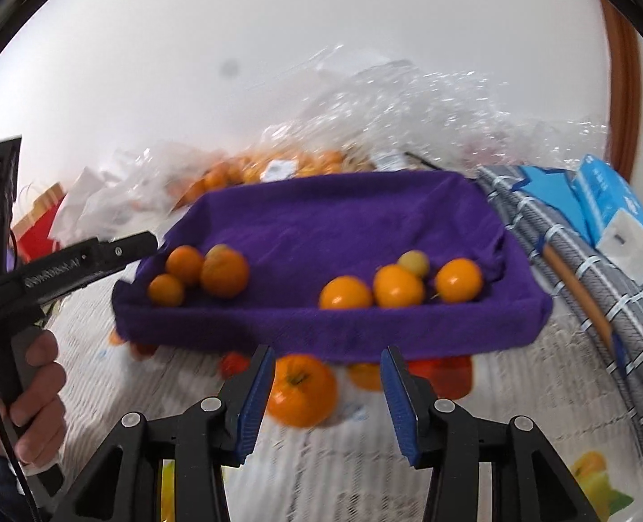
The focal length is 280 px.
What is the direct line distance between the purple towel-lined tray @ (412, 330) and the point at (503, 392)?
About 7.5 centimeters
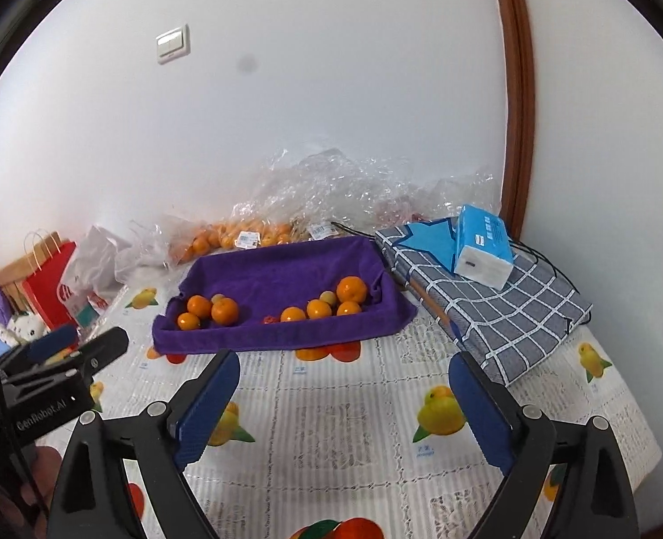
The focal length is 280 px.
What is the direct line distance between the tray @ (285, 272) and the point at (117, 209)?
About 60.2 centimeters
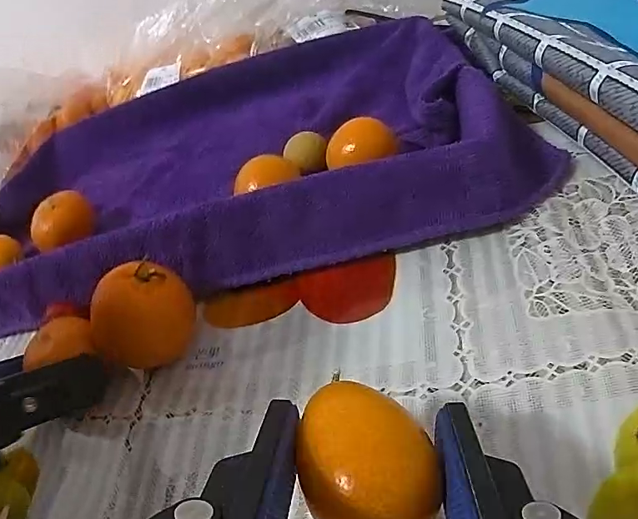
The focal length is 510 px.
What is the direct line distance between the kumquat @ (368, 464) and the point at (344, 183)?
About 11.9 centimeters
